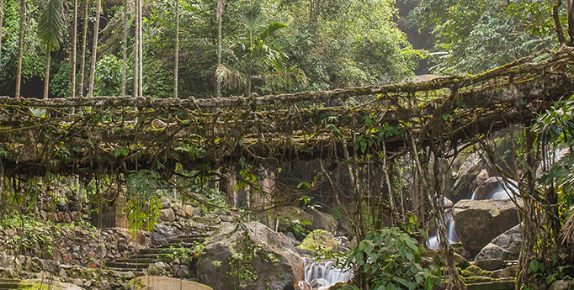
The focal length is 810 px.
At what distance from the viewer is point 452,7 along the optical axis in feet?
73.5

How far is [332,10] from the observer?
23.3 metres

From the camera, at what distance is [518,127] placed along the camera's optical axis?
32.4ft

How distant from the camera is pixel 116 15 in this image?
922 inches

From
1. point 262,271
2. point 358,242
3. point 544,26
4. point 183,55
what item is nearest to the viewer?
point 358,242

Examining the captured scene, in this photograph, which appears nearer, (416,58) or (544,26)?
(544,26)

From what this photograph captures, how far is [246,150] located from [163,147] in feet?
3.17

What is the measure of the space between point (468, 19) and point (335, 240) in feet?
21.3

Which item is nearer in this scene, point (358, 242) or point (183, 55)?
point (358, 242)

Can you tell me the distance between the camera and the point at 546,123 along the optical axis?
8673mm

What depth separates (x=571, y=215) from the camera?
826cm

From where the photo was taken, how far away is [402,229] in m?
10.2

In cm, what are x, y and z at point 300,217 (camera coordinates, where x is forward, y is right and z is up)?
(2301, 30, -201)

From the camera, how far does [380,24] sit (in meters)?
24.0

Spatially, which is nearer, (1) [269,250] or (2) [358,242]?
(2) [358,242]

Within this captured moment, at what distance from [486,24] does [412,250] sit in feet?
39.0

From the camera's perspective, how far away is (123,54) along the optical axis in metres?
19.9

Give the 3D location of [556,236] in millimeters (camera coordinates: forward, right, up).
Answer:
(9245, 2801, -971)

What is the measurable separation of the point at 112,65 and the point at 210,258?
7298 mm

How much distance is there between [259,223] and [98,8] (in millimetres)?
6127

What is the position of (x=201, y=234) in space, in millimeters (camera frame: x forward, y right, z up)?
(19048, -2025, -2099)

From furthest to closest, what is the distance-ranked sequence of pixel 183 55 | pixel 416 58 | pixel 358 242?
pixel 416 58
pixel 183 55
pixel 358 242

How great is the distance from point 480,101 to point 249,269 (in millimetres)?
4813
